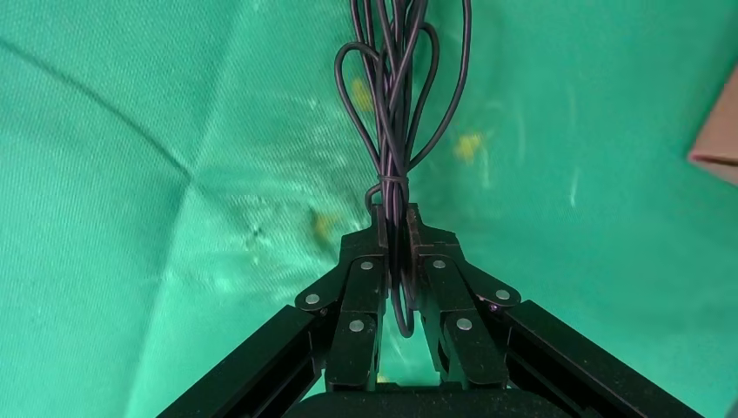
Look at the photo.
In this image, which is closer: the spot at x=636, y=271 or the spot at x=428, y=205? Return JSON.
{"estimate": "spot at x=428, y=205"}
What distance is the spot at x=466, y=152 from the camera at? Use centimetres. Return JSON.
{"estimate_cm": 18}
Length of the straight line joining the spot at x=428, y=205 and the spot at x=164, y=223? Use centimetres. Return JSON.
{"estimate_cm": 12}
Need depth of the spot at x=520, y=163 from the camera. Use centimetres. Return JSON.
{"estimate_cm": 19}
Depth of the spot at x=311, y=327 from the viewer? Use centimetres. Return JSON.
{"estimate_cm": 9}
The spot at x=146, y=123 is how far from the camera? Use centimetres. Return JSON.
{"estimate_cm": 15}
